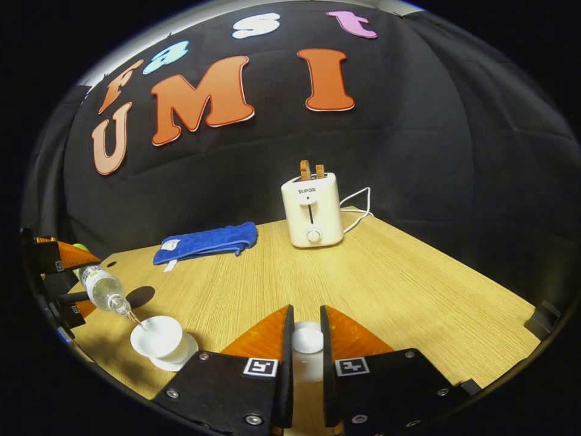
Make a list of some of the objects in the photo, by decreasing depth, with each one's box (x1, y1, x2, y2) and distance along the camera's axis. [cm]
1. blue towel: [153, 222, 257, 265], 51.9 cm
2. orange letter: [151, 56, 254, 146], 42.6 cm
3. white toaster: [281, 173, 344, 248], 40.2 cm

